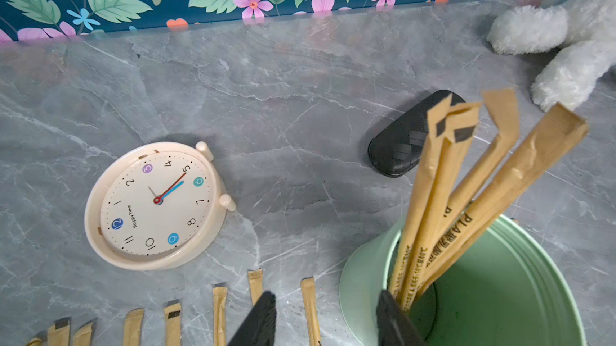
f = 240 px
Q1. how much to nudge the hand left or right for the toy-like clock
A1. Left by 179 mm.

